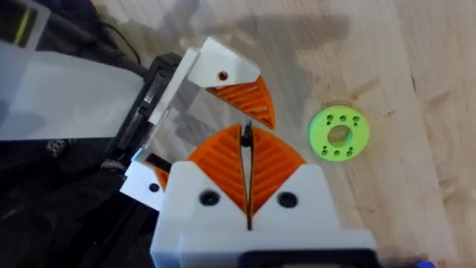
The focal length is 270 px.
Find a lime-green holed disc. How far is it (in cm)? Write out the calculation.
Pixel: (336, 115)
Edges: (309, 133), (369, 133)
Size in the image = 369 - 309 = 60 px
Real size ≈ 9.0 cm
Depth = focal length × real size / size in the image = 270 × 9.0 / 60 = 40.5 cm
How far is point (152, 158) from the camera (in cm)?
28.1
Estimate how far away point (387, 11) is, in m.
0.368
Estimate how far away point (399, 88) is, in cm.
40.4
